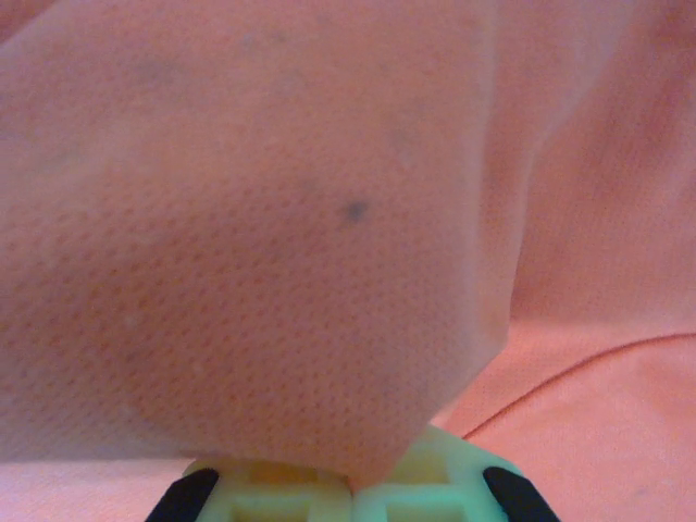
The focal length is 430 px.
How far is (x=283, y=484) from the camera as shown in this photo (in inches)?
2.39

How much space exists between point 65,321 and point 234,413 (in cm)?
2.8

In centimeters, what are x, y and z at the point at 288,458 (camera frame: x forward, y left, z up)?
(6.7, 0.8, -3.1)

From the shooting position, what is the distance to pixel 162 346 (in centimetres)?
6.4

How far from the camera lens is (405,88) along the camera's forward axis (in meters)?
0.081

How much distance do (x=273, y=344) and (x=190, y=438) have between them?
0.80 inches

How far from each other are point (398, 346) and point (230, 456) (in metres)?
0.032

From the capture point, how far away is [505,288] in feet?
0.337

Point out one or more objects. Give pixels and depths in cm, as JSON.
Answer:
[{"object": "cloth", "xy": [272, 272], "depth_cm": 6.7}]

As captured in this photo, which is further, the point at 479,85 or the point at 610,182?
the point at 610,182

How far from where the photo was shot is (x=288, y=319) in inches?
2.63

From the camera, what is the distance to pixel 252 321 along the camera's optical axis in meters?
0.066

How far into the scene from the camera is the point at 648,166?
0.368ft

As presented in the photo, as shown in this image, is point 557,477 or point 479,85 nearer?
point 479,85

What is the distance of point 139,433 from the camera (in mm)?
66

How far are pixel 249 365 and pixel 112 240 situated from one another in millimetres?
27

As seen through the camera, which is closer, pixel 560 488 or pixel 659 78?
pixel 659 78

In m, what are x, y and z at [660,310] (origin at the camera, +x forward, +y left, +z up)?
(0.119, -0.090, -0.014)
